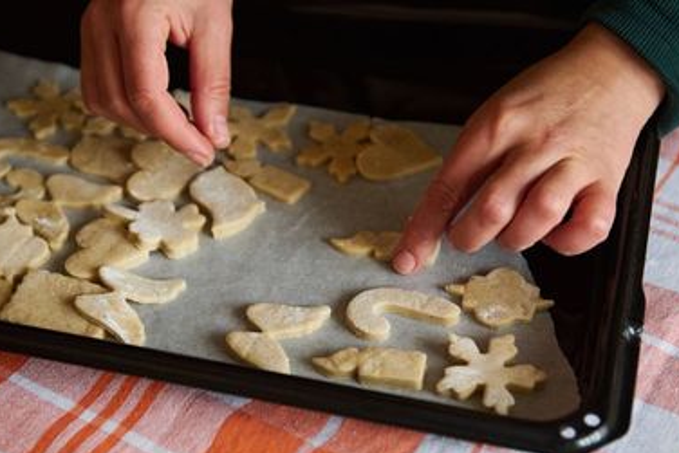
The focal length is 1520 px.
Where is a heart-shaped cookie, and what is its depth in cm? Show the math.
Position in the image: (394, 154)
Edge pixels: (358, 156), (436, 152)
Apparent size = √((436 − 358)² + (156 − 152)²) = 78 px
True size ≈ 5.3 cm
Distance from the camera = focal length × true size / apparent size = 1520 × 5.3 / 78 = 103.3 cm
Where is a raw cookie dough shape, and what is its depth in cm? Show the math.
Position in the image: (501, 298)
Edge pixels: (446, 291), (553, 304)
Apparent size = √((553 − 446)² + (304 − 291)²) = 108 px
True size ≈ 6.6 cm
Distance from the camera = focal length × true size / apparent size = 1520 × 6.6 / 108 = 92.9 cm
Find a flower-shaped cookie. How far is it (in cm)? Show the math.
Position in the image: (334, 148)
Edge pixels: (297, 157), (369, 139)
Apparent size = √((369 − 297)² + (157 − 139)²) = 74 px
True size ≈ 5.2 cm
Distance from the camera = focal length × true size / apparent size = 1520 × 5.2 / 74 = 106.8 cm
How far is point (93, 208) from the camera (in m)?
1.035
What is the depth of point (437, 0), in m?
1.115
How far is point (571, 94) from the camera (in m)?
0.940
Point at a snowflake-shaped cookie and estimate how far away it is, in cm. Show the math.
Position in the image: (488, 372)
Edge pixels: (446, 369), (546, 378)
Apparent size = √((546 − 446)² + (378 − 369)²) = 100 px
True size ≈ 5.8 cm
Distance from the camera = focal length × true size / apparent size = 1520 × 5.8 / 100 = 88.2 cm
